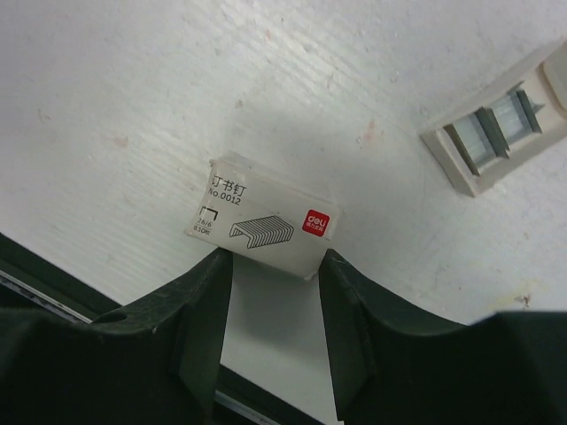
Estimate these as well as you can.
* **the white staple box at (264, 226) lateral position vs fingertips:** 0.004 m to the left.
